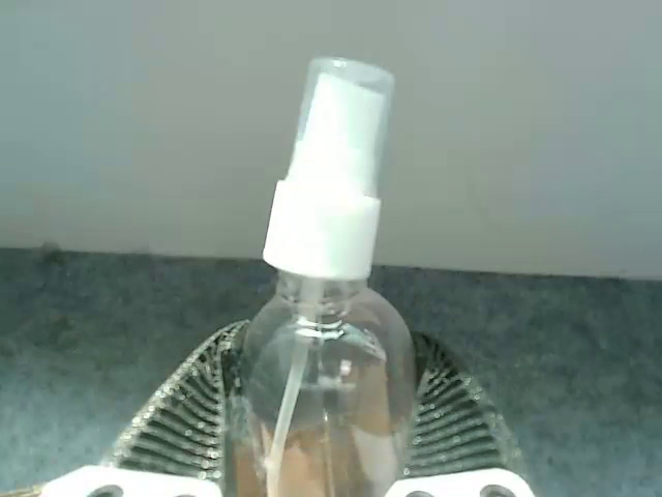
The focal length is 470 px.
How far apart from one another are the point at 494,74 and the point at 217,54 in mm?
123

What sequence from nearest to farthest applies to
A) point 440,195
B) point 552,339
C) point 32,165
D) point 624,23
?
1. point 624,23
2. point 552,339
3. point 440,195
4. point 32,165

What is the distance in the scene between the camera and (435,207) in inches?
9.80

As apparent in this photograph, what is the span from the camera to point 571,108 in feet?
0.678

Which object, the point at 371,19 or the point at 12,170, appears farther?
the point at 12,170

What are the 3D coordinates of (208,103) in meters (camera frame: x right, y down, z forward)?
(-0.065, -0.071, 0.227)

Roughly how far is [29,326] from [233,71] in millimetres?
171

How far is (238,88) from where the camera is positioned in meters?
0.221

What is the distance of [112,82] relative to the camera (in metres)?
0.227

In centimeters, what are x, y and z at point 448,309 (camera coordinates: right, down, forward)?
(5.4, 3.0, 23.7)

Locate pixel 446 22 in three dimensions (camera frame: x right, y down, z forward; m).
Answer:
(0.042, -0.092, 0.191)

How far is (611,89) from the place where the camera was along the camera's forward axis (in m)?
0.199

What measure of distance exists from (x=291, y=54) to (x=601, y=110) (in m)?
0.139

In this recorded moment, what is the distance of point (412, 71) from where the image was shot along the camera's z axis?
0.674 feet

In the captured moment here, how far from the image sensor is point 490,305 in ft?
0.778

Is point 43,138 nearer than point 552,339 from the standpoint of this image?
No

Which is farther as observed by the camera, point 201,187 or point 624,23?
point 201,187

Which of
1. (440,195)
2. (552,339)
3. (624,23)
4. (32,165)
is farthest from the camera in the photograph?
(32,165)

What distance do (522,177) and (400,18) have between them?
0.096 metres

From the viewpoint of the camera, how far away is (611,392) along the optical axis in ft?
0.647

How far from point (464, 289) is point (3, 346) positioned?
23.9 cm

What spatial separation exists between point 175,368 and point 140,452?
14.8 cm

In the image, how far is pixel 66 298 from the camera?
26.1 cm
